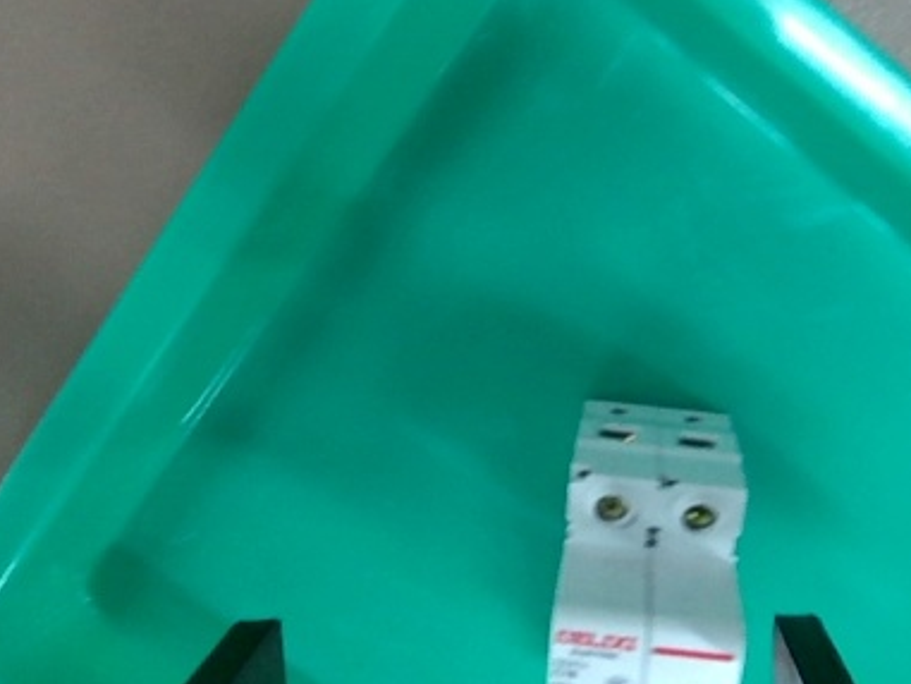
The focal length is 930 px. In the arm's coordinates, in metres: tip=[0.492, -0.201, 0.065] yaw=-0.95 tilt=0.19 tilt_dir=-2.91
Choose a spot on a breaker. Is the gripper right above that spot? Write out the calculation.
Breaker: pixel (644, 649)
Going straight down, the gripper lands at: (562, 465)
Offset right in the picture ≈ 0.020 m
Offset up in the picture ≈ -0.002 m
Picture right, in the arm's axes = (cos(yaw), sin(yaw)) = (cos(-0.95), sin(-0.95)) = (0.582, -0.813)
Picture up, in the arm's axes = (-sin(yaw), cos(yaw)) = (0.813, 0.582)
Move = offset right · picture right + offset up · picture up = 0.020 · (0.582, -0.813) + (-0.002) · (0.813, 0.582) = (0.010, -0.017) m
New position = tip + move = (0.492, -0.201) + (0.010, -0.017) = (0.502, -0.218) m
Distance to move = √(0.010² + (-0.017)²) = 0.01972 m
Lined up (within 0.02 m)? 0.01972 < 0.02, so yes
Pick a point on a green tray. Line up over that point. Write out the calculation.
Green tray: pixel (417, 89)
Going straight down, the gripper lands at: (562, 465)
Offset right in the picture ≈ -0.031 m
Offset up in the picture ≈ 0.091 m
Picture right, in the arm's axes = (cos(yaw), sin(yaw)) = (cos(-0.95), sin(-0.95)) = (0.582, -0.813)
Picture up, in the arm's axes = (-sin(yaw), cos(yaw)) = (0.813, 0.582)
Move = offset right · picture right + offset up · picture up = -0.031 · (0.582, -0.813) + 0.091 · (0.813, 0.582) = (0.056, 0.078) m
New position = tip + move = (0.492, -0.201) + (0.056, 0.078) = (0.548, -0.123) m
Distance to move = √(0.056² + 0.078²) = 0.096 m
Lined up before the move (within 0.02 m)? 0.096 ≥ 0.02, so no
